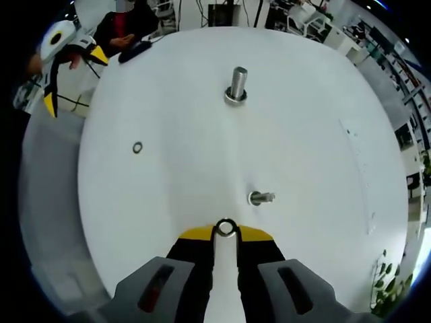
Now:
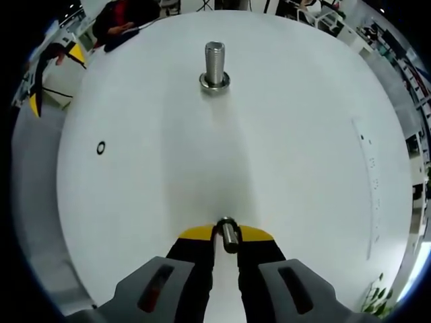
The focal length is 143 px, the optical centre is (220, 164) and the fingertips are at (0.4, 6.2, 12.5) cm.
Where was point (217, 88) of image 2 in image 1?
[237, 101]
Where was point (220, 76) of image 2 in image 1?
[241, 91]
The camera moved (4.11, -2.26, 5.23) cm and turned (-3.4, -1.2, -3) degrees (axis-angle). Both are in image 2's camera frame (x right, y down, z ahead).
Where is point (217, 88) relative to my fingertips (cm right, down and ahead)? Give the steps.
Match in image 1: (237, 101)
Lens distortion: too large to triangulate
Estimated depth ≈ 14.5 cm
Right of the camera ≈ -0.4 cm
Down from the camera ≈ -8.6 cm
Offset = (right, down, depth) - fingertips = (-0.4, -8.6, 14.5) - (0.4, 6.2, 12.5) = (-0.8, -14.8, 2.0) cm
Between the fingers? no
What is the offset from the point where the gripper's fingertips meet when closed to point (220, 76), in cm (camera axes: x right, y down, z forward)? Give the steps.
Match in image 1: (241, 91)
Lens distortion: too large to triangulate
Estimated depth ≈ 13.4 cm
Right of the camera ≈ 0.0 cm
Down from the camera ≈ -9.6 cm
Offset = (right, down, depth) - fingertips = (0.0, -9.6, 13.4) - (0.4, 6.2, 12.5) = (-0.4, -15.8, 0.9) cm
Between the fingers? no
